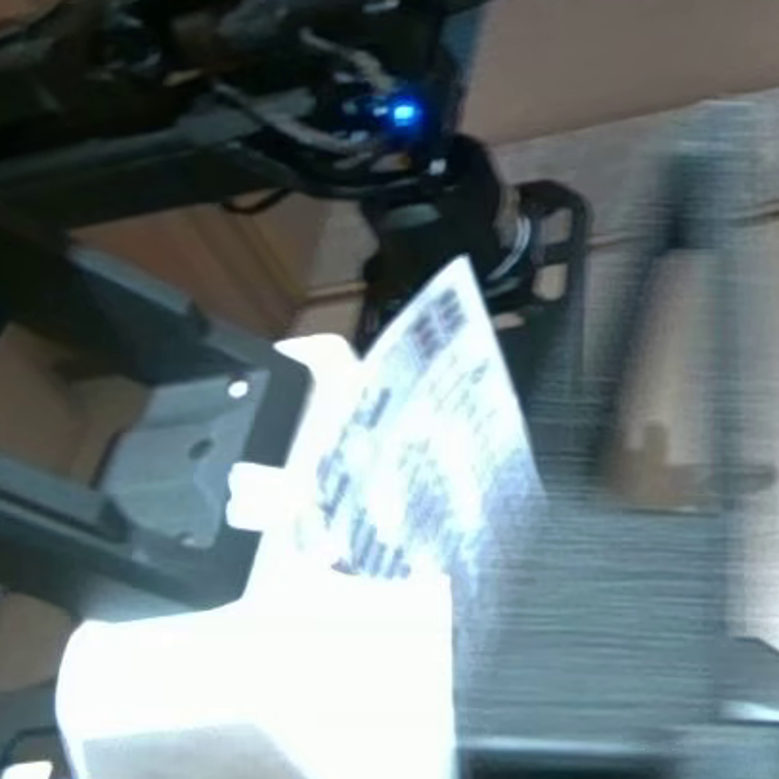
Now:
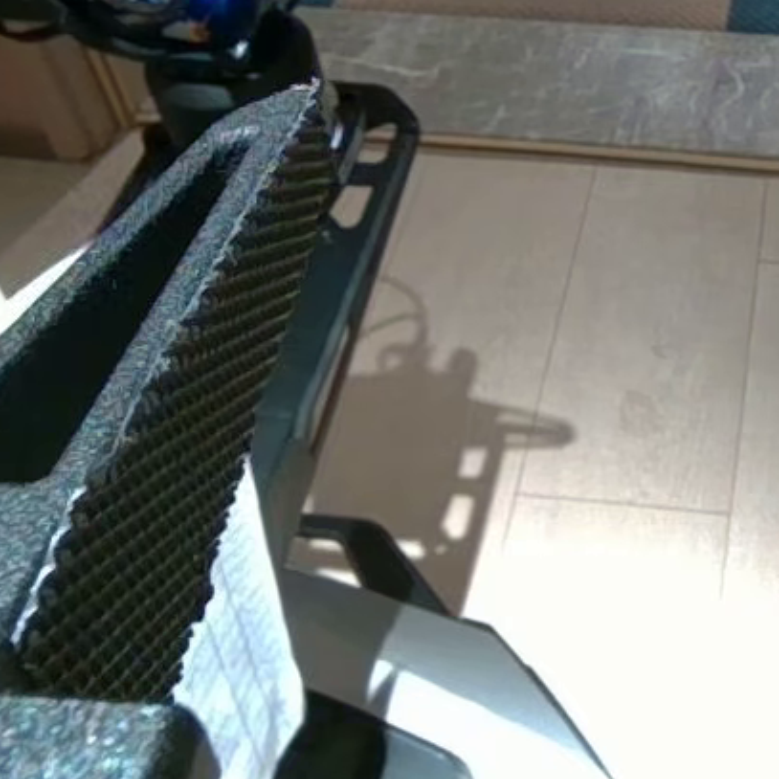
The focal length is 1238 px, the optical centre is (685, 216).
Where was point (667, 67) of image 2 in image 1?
[768, 126]
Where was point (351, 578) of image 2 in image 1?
hidden
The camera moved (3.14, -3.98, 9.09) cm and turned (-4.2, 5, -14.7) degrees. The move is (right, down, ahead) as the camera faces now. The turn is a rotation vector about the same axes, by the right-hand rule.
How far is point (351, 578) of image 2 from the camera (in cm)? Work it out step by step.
Same point in image 1: hidden, so can't triangulate
Depth by eye ≈ 87.1 cm
